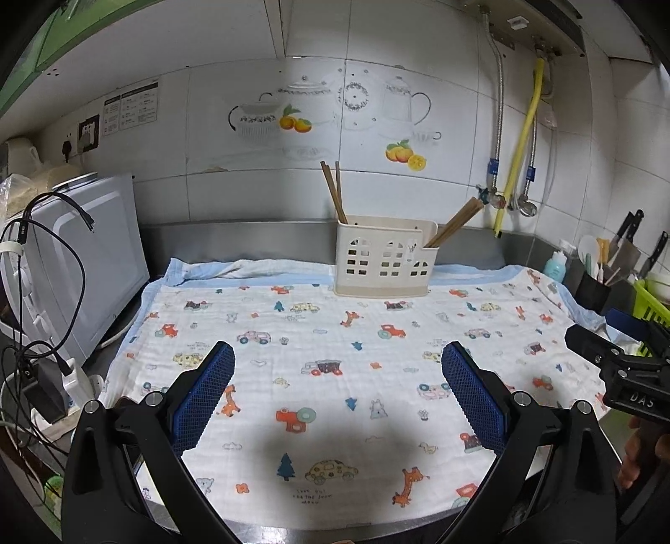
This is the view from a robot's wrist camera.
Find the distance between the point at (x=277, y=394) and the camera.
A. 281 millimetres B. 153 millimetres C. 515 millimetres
A
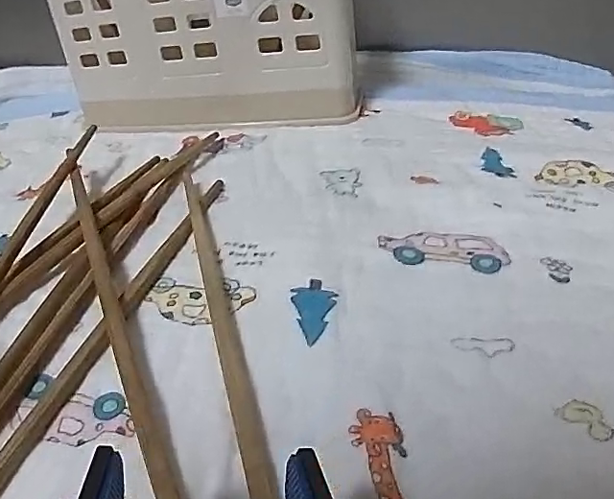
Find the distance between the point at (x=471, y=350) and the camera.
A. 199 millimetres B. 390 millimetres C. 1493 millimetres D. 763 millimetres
A
